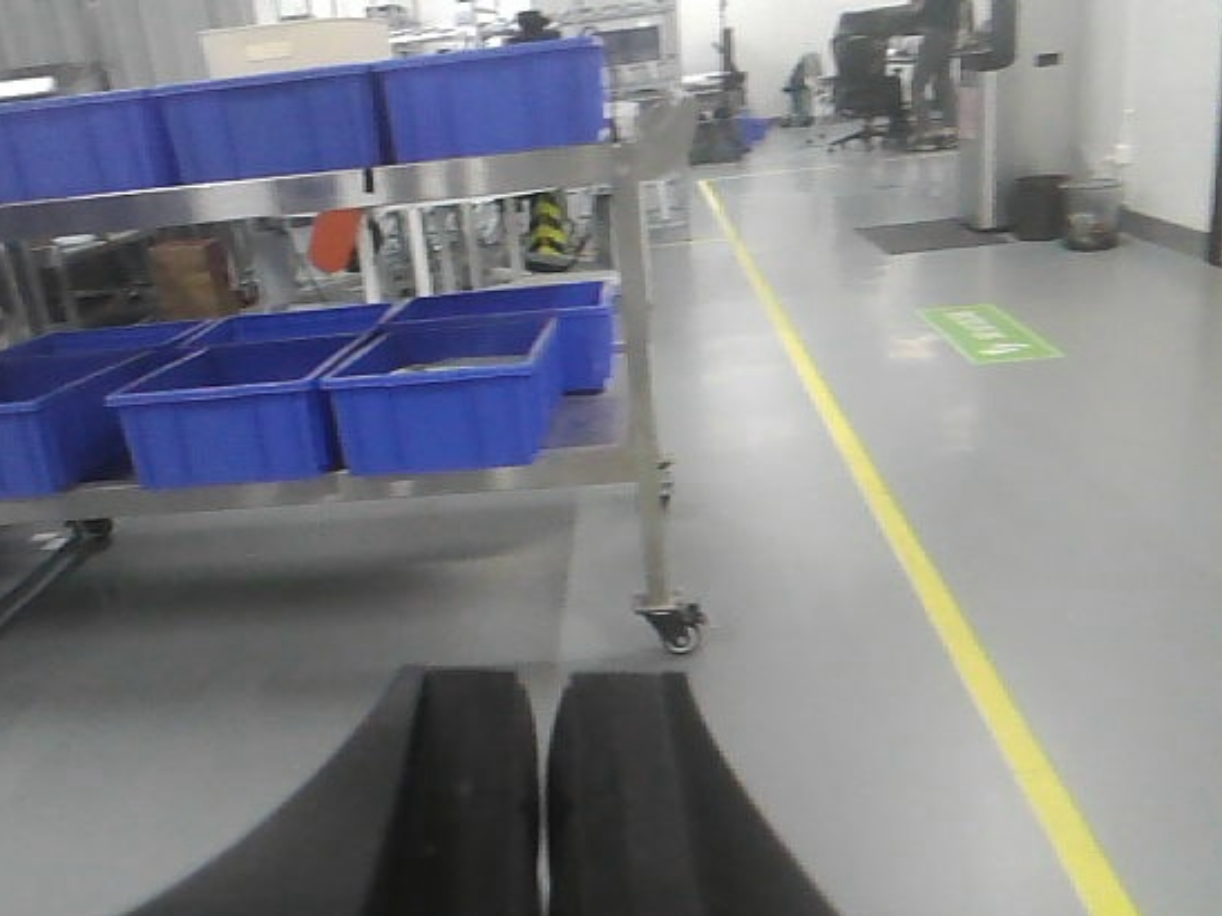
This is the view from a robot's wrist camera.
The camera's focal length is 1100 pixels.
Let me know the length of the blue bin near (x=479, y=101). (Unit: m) roughly 0.35 m
